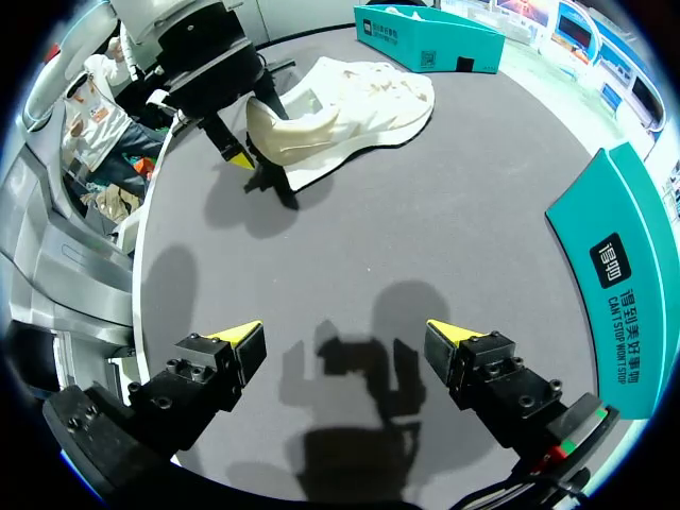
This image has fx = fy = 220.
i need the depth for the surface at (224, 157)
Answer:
Approximately 8.4 in.
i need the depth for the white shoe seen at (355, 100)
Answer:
Approximately 8.5 in.
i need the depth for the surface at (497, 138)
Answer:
Approximately 10.9 in.
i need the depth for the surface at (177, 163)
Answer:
Approximately 14.1 in.
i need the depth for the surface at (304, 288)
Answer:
Approximately 8.8 in.
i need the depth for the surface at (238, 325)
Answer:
Approximately 8.4 in.
